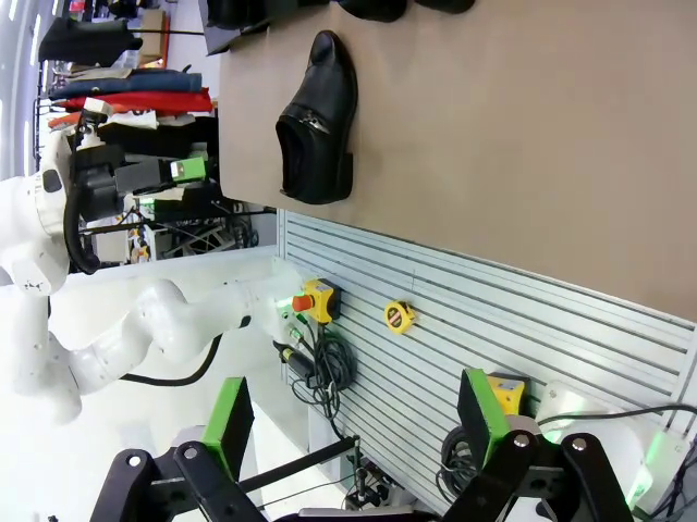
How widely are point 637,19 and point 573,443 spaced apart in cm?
36.2

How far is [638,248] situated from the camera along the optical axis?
286 millimetres

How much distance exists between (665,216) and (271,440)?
4.042 feet

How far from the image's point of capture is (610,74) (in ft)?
0.89

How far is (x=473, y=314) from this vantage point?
618 millimetres

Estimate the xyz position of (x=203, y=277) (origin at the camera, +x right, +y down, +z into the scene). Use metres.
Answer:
(-0.790, 0.054, 2.046)

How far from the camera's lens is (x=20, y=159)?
3147 mm

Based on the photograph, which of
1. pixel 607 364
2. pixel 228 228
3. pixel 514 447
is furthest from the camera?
pixel 228 228

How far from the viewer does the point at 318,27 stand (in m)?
0.59

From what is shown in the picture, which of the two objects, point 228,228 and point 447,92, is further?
point 228,228

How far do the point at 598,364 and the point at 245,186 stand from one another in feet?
2.64

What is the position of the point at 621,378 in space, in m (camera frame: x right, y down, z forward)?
(0.359, 0.147, 0.422)

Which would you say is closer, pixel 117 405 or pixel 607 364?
pixel 607 364

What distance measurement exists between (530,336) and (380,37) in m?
0.48

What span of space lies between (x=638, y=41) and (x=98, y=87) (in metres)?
1.93

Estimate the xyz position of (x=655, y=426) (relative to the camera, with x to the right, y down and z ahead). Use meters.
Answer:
(0.399, 0.208, 0.376)

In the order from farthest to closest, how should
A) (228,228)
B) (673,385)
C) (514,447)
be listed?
(228,228), (673,385), (514,447)

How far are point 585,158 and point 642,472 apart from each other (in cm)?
41.4

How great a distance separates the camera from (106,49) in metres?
1.54

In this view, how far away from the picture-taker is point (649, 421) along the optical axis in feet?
1.26

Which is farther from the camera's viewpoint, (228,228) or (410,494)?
(228,228)

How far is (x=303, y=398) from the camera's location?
1.15m

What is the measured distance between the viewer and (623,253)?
0.981 feet
